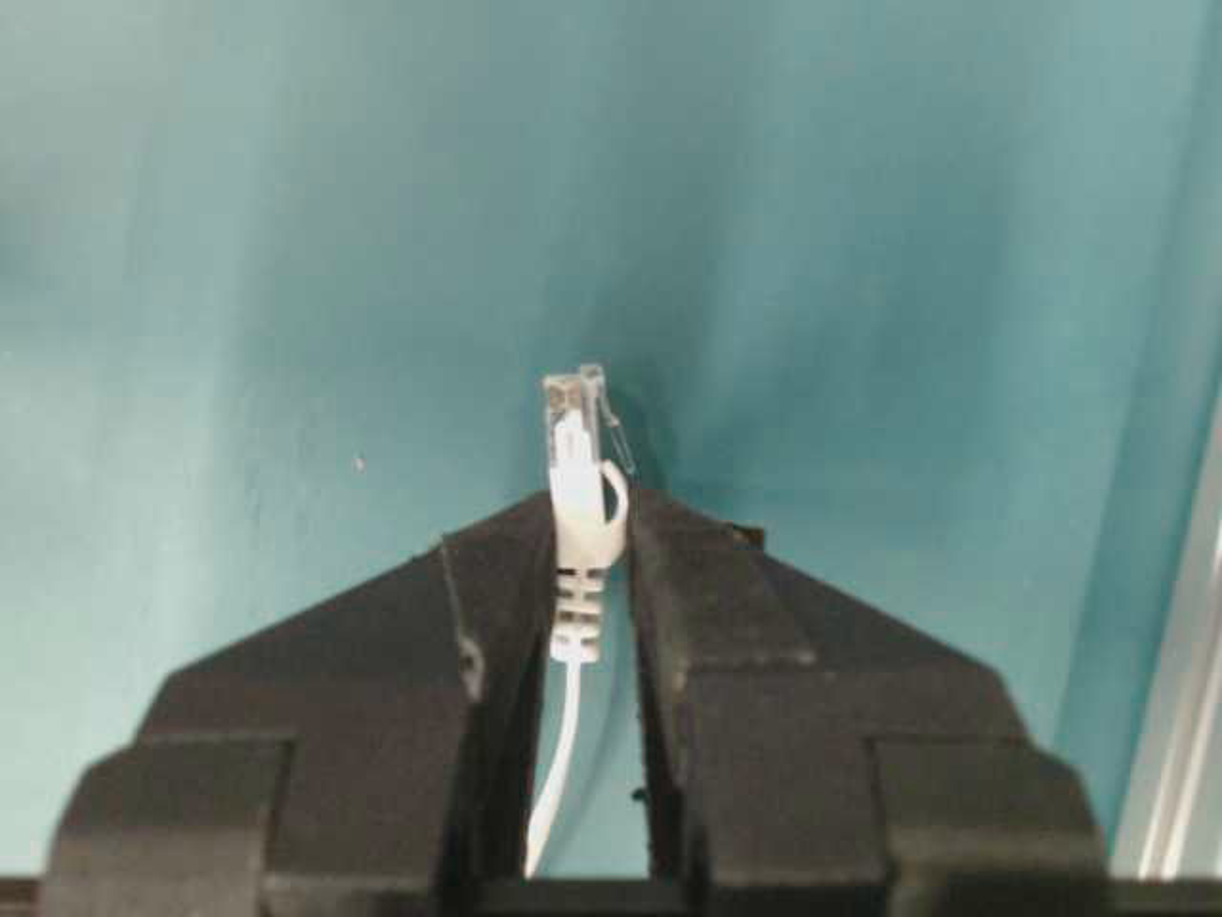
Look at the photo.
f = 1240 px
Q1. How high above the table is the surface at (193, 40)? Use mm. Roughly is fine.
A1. 0 mm

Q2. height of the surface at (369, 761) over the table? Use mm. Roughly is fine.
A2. 111 mm

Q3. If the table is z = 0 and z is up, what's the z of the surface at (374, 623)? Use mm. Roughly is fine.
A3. 94 mm

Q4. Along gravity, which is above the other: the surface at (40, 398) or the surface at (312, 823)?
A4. the surface at (312, 823)

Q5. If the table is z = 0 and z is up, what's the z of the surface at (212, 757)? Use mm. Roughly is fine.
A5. 111 mm

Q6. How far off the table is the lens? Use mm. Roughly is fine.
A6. 173 mm

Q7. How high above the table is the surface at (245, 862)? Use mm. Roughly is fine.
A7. 117 mm

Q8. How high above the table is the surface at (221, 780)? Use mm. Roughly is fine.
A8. 113 mm

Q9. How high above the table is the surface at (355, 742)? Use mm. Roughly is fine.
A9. 109 mm

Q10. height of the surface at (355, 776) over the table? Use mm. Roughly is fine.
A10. 112 mm

